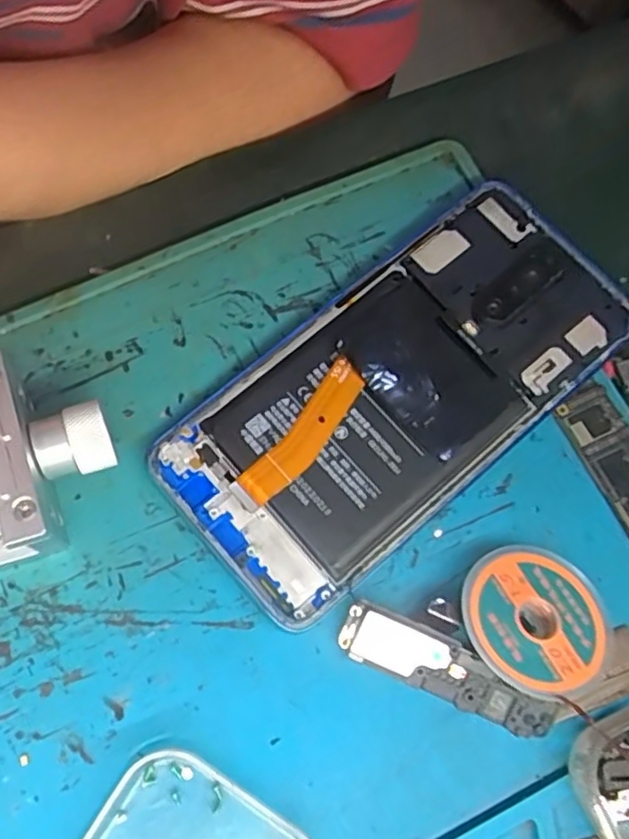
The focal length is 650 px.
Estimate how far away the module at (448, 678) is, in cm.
19.4
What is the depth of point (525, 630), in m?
0.18
